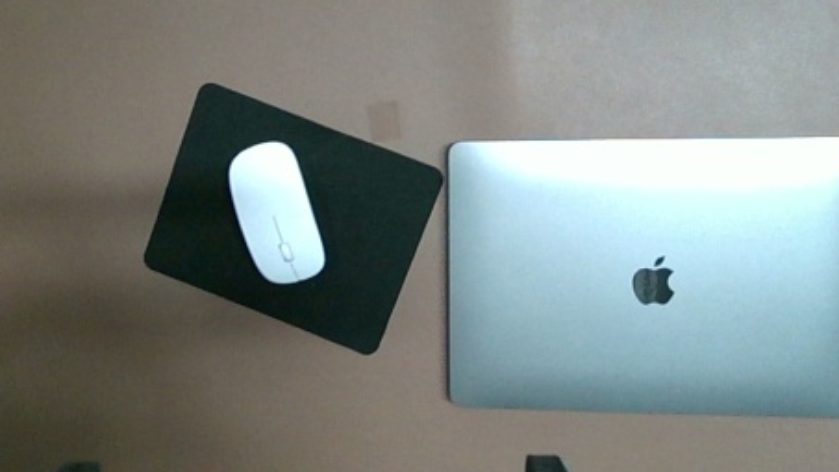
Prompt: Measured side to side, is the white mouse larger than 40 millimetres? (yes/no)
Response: yes

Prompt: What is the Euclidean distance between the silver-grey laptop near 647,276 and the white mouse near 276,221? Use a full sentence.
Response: The 3D distance between the silver-grey laptop near 647,276 and the white mouse near 276,221 comes to 284 millimetres.

